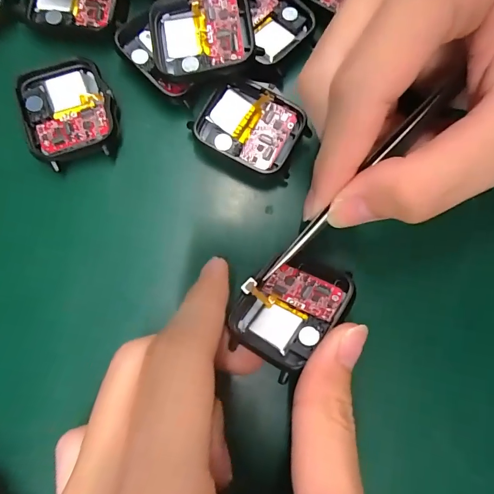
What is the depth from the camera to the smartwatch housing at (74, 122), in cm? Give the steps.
Opposite edges: (31, 71), (60, 171)
Real size parallel to the image plane: about 4.5 cm
Size in the image = sqrt((60 - 31)^2 + (171 - 71)^2) = 104 px
Focal length: about 360 px
Distance from the camera = focal length * real size / size in the image = 360 * 4.5 / 104 = 15.6 cm
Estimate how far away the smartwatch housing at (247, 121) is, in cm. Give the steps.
Opposite edges: (207, 100), (293, 148)
Real size parallel to the image plane: about 4.3 cm
Size in the image = sqrt((293 - 207)^2 + (148 - 100)^2) = 98 px
Distance from the camera = focal length * real size / size in the image = 360 * 4.3 / 98 = 15.8 cm
